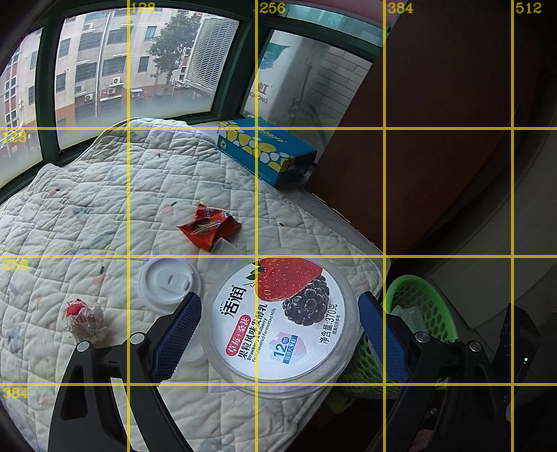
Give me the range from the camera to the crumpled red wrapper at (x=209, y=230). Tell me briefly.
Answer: 322 mm or so.
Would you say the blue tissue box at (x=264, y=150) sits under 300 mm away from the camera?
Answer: No.
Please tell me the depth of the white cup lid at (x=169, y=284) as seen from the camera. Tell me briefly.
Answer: About 253 mm.
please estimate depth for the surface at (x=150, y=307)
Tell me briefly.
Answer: 232 mm.
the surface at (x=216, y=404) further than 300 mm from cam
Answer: No.
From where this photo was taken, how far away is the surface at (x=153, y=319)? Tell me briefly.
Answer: 231 mm, roughly.
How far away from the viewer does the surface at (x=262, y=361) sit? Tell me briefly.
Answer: About 99 mm from the camera.
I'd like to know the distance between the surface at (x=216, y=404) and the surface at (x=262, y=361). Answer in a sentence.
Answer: My estimate is 173 mm.
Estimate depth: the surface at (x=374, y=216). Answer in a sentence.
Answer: Its depth is about 460 mm.
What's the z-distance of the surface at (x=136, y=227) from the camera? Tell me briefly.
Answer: Roughly 303 mm.
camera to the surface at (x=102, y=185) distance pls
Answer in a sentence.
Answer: The depth is 326 mm.
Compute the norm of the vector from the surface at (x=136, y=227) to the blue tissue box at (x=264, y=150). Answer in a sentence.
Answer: They're about 309 mm apart.
